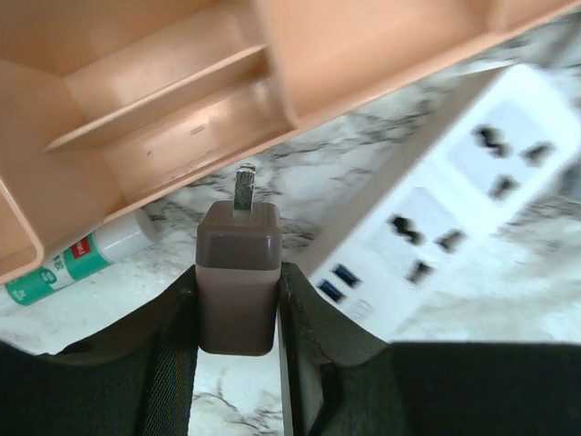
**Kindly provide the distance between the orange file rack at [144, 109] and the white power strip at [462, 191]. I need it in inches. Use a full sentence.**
In the real scene, the orange file rack at [144, 109] and the white power strip at [462, 191] are separated by 5.1 inches, point to point.

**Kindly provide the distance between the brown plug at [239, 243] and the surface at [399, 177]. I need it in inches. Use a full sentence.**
In the real scene, the brown plug at [239, 243] and the surface at [399, 177] are separated by 3.2 inches, point to point.

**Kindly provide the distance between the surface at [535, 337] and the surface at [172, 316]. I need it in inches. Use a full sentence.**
In the real scene, the surface at [535, 337] and the surface at [172, 316] are separated by 8.4 inches, point to point.

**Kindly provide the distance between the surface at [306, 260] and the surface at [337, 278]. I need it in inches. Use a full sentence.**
In the real scene, the surface at [306, 260] and the surface at [337, 278] are separated by 0.8 inches, point to point.

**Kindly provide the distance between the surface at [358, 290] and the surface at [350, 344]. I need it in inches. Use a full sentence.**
In the real scene, the surface at [358, 290] and the surface at [350, 344] are separated by 3.9 inches, point to point.

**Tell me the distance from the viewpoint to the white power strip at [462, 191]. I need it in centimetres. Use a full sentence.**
From the viewpoint of this photo, the white power strip at [462, 191] is 16.8 centimetres away.

